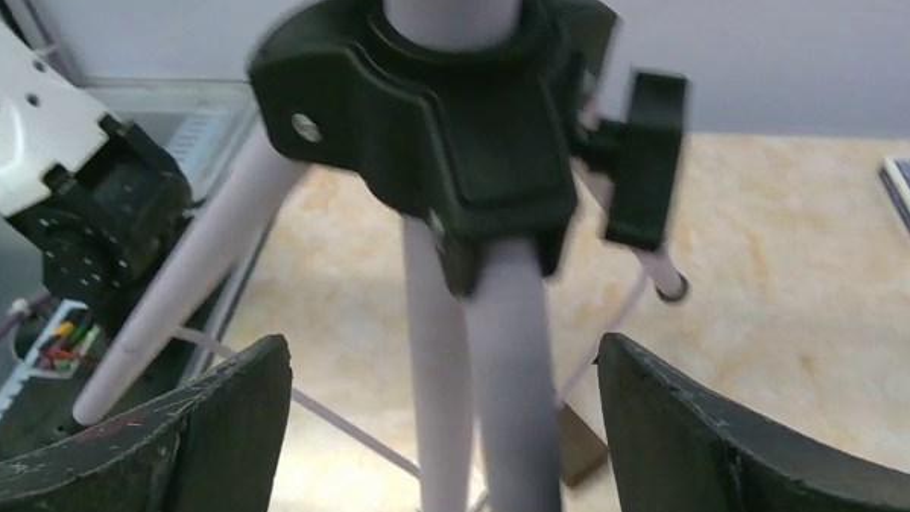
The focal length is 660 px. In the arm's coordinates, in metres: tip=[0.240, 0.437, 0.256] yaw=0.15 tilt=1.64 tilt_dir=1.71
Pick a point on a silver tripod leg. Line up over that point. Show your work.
Silver tripod leg: pixel (441, 400)
Where the gripper would land: (444, 350)
Error right in the picture ≈ -0.002 m
Error up in the picture ≈ 0.010 m (measured parallel to the ground, though from here the point appears below the landing spot)
Picture right, in the arm's axes = (cos(yaw), sin(yaw)) = (cos(0.15), sin(0.15)) = (0.989, 0.149)
Picture up, in the arm's axes = (-sin(yaw), cos(yaw)) = (-0.149, 0.989)
Move = error right × picture right + error up × picture up = -0.002 × (0.989, 0.149) + 0.010 × (-0.149, 0.989) = (-0.003, 0.010) m
Target = tip + move = (0.240, 0.437) + (-0.003, 0.010) = (0.237, 0.447) m
Length of the move = √((-0.003)² + 0.010²) = 0.010 m
Lined up already (within 0.02 m)? 0.010 < 0.02, so yes
